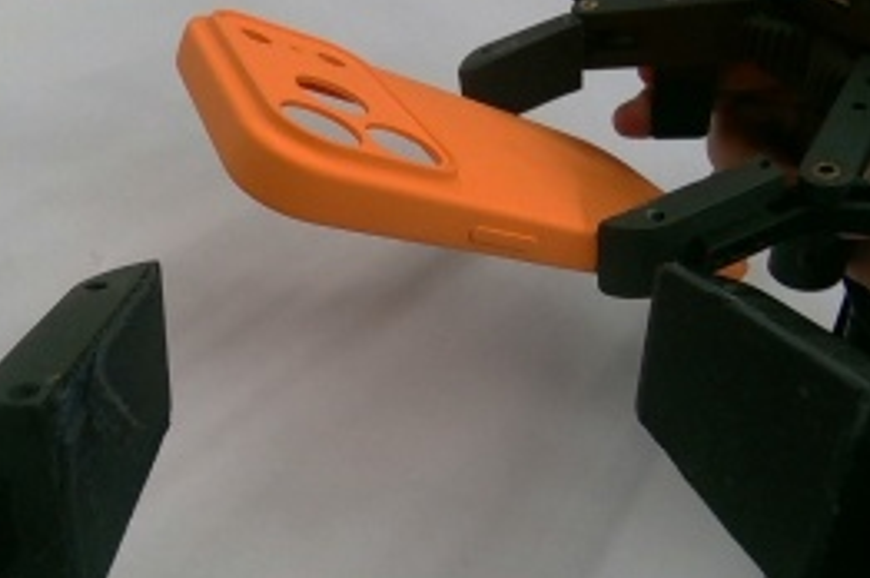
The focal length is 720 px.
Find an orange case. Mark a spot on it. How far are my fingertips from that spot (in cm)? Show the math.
Where the fingertips would meet: pixel (396, 315), depth ≈ 11.2 cm
Orange case: pixel (363, 151), depth ≈ 14.3 cm
Ahead = object depth - fingertip depth = 14.3 - 11.2 = 3.1 cm
Right of the fingertips ≈ -0.4 cm
Down from the fingertips ≈ -3.2 cm
Straight-line distance = √(ahead² + right² + down²) = √(3.1² + (-0.4)² + (-3.2)²) = 4.5 cm
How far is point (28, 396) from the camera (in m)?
0.071
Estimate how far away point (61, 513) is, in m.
0.072
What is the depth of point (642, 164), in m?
0.402
